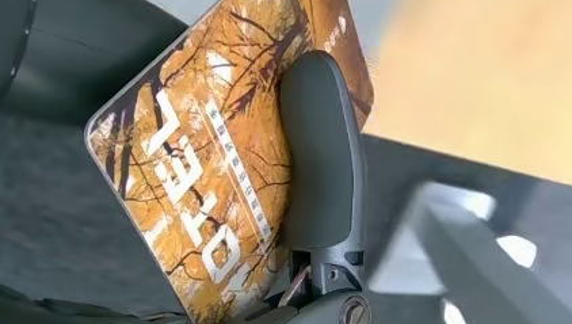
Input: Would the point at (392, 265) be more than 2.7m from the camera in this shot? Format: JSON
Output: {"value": false}
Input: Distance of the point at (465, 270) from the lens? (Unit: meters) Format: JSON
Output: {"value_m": 1.625}
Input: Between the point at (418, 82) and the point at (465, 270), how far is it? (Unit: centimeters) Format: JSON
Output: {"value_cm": 137.2}
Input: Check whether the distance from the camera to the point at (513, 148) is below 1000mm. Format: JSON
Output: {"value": true}
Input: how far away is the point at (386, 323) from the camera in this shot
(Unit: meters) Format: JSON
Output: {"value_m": 2.031}
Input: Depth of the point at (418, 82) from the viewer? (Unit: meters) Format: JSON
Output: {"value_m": 0.362}
